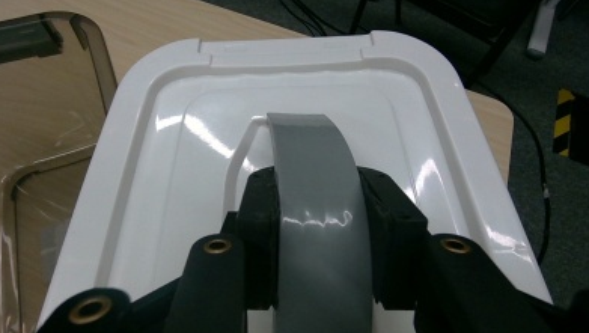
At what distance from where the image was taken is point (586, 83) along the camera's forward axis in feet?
4.379

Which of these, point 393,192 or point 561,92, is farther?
point 561,92

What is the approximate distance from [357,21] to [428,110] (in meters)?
1.061

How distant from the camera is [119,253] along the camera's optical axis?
12.9cm

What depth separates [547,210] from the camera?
40.35 inches

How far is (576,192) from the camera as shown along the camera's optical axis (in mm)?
1067

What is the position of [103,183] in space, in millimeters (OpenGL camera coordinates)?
(-81, -7, -136)

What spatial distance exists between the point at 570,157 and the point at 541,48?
0.510m

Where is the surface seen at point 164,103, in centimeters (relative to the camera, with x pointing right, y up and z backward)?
(-7.0, 3.4, -17.6)

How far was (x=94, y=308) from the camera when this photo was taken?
2.29 inches

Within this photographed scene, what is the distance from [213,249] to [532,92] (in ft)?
5.141

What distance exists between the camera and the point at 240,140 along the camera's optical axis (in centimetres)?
17.0

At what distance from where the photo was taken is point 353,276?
0.260 ft

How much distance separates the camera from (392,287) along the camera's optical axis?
77mm

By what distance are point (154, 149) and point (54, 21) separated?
0.154m

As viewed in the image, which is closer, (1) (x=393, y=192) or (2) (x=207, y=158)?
(1) (x=393, y=192)

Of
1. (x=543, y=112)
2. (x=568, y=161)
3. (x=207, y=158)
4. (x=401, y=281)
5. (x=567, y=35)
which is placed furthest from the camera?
(x=567, y=35)

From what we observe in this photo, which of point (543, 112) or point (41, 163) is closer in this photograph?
point (41, 163)

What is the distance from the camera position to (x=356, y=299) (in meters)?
0.079

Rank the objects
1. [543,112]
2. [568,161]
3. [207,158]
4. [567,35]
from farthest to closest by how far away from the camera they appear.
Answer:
[567,35] > [543,112] > [568,161] > [207,158]

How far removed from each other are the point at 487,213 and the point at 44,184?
14.06 inches

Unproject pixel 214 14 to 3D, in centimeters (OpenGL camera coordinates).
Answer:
(-10.8, 20.6, -44.3)

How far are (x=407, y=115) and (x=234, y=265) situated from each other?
147mm
